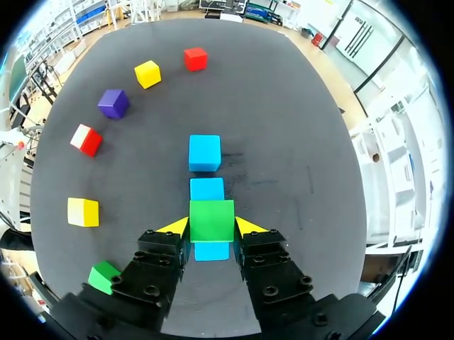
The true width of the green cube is 28 millimetres.
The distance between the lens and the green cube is 91 millimetres.
